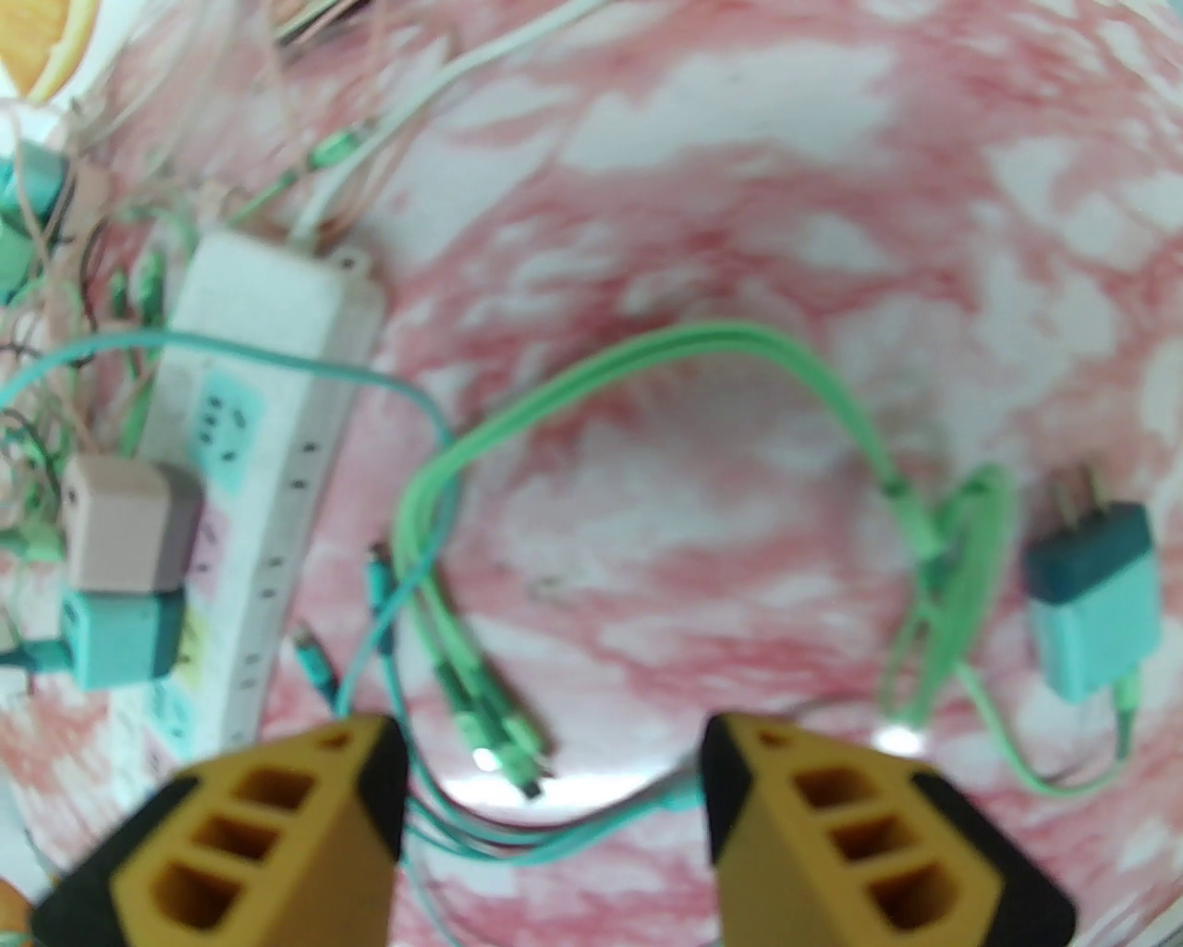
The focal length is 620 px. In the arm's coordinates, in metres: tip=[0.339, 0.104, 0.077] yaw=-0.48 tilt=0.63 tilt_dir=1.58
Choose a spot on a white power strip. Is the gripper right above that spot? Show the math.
White power strip: pixel (256, 429)
Spot straight below the gripper: (658, 642)
Gap right in the picture ≈ -0.114 m
Gap up in the picture ≈ 0.061 m
Picture right, in the arm's axes = (cos(yaw), sin(yaw)) = (cos(-0.48), sin(-0.48)) = (0.887, -0.462)
Picture up, in the arm's axes = (-sin(yaw), cos(yaw)) = (0.462, 0.887)
Move = gap right × picture right + gap up × picture up = -0.114 × (0.887, -0.462) + 0.061 × (0.462, 0.887) = (-0.073, 0.107) m
New position = tip + move = (0.339, 0.104) + (-0.073, 0.107) = (0.266, 0.211) m
Length of the move = √((-0.073)² + 0.107²) = 0.130 m
Lined up (within 0.02 m)? 0.130 ≥ 0.02, so no
